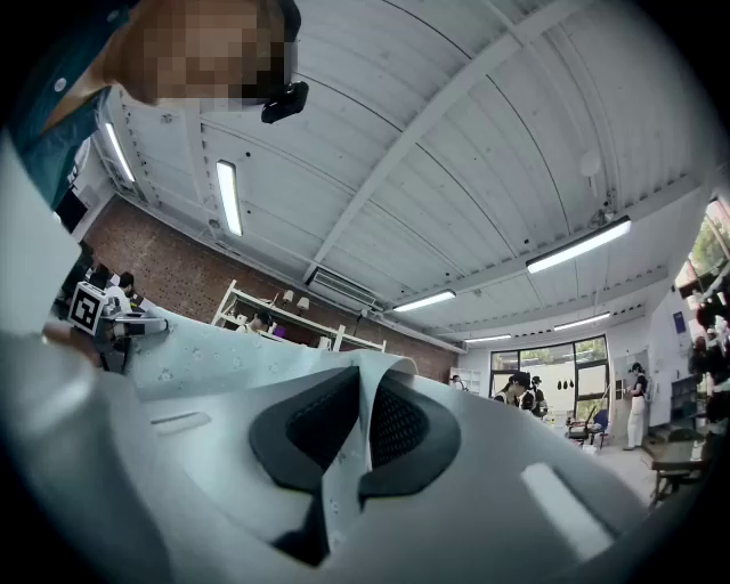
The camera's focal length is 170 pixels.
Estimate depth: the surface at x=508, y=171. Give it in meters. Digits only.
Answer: 1.031
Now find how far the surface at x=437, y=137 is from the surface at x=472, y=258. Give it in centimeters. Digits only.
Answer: 155.0
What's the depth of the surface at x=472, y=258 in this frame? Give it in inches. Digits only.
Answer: 80.4
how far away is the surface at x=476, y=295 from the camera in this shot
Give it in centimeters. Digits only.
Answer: 276.8
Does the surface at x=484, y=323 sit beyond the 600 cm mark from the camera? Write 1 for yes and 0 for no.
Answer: 0
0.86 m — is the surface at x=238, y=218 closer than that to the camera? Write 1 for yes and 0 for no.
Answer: 0
